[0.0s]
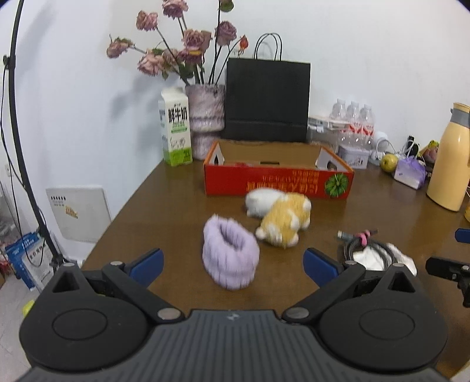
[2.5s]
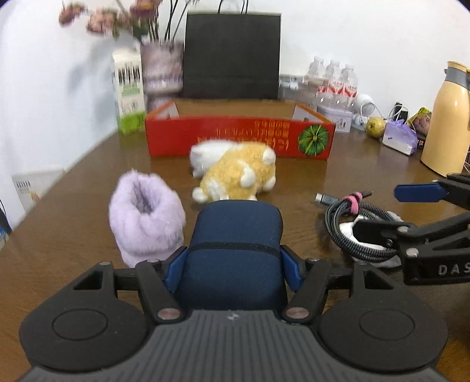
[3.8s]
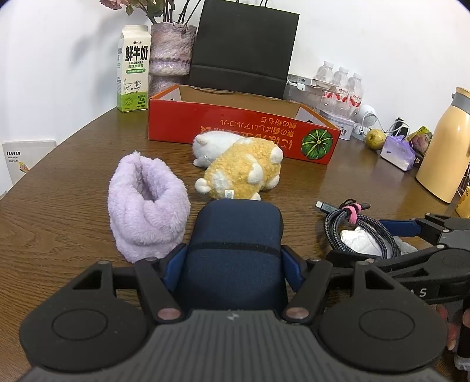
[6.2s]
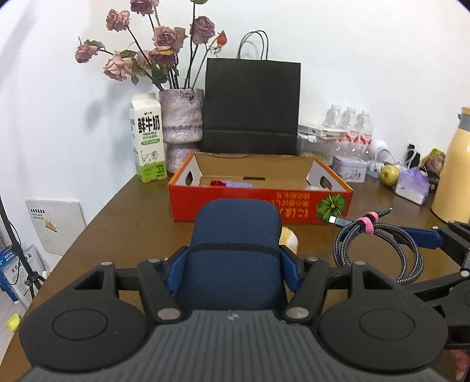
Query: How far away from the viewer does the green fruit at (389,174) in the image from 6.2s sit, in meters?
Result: Roughly 0.555 meters.
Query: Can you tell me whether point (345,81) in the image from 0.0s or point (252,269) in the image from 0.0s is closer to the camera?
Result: Point (252,269) in the image from 0.0s.
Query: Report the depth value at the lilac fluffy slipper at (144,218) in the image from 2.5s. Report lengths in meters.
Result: Roughly 0.140 meters.
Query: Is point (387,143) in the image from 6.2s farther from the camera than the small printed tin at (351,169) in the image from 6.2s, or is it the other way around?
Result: Point (387,143) in the image from 6.2s.
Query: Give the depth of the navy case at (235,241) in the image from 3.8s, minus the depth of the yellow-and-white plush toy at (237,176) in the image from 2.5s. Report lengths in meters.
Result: -0.070 meters.
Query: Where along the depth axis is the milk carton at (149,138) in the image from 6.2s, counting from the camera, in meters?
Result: Roughly 0.516 meters.
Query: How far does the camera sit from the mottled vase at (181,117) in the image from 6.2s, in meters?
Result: Roughly 0.529 meters.
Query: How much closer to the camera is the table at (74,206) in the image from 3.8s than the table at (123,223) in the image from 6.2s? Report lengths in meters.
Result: 0.186 meters.
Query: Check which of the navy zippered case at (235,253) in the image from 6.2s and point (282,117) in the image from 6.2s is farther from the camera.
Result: Point (282,117) in the image from 6.2s.
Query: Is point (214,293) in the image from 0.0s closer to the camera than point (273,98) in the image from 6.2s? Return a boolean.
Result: True
